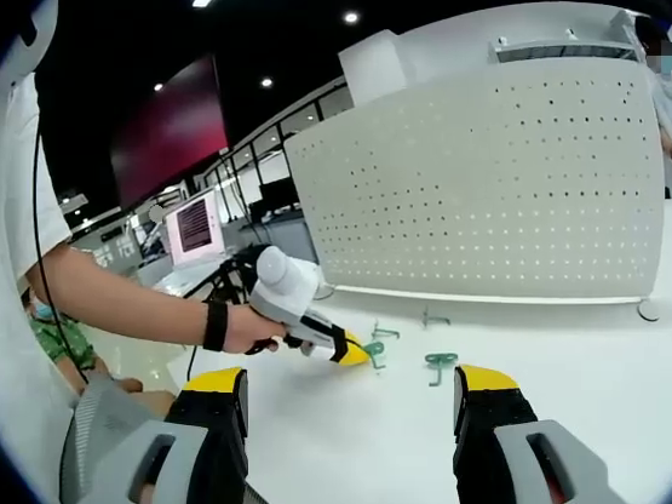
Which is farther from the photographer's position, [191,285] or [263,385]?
[191,285]

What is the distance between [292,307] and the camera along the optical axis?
10.95 inches

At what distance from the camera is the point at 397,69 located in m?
2.13

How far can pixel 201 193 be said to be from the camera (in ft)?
2.59

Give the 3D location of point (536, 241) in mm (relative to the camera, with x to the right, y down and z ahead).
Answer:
(298, -15, 295)

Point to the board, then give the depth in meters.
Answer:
(503,195), 0.308 meters

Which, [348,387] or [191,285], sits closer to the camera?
[348,387]

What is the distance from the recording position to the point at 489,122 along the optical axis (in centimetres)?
27.7

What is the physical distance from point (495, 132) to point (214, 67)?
73.6cm

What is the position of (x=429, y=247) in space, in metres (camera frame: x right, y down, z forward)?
(0.161, -0.007, 0.424)

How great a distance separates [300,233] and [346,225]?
189.4cm

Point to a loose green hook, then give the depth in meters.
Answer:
(441,364), 0.295 meters

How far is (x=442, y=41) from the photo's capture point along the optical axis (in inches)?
74.09

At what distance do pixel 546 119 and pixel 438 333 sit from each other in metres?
0.36

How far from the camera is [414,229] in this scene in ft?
1.41

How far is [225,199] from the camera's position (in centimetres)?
601.6

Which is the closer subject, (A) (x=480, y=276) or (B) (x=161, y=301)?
(B) (x=161, y=301)

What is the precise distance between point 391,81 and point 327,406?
9.335 ft

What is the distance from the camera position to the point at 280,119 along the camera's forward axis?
4291 millimetres
